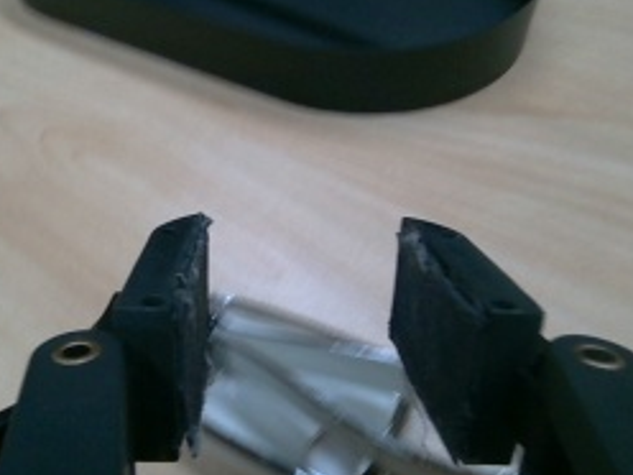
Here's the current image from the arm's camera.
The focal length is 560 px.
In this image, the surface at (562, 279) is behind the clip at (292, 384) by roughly 3.9 cm.
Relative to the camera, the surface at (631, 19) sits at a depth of 27.1 cm.
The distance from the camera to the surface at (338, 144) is 21.5 cm.
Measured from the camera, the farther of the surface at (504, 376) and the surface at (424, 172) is the surface at (424, 172).
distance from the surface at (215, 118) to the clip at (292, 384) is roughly 12.7 cm
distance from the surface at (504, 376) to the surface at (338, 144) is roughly 15.1 cm
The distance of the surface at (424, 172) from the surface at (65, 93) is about 15.9 cm.
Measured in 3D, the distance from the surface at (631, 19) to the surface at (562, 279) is 16.4 cm.
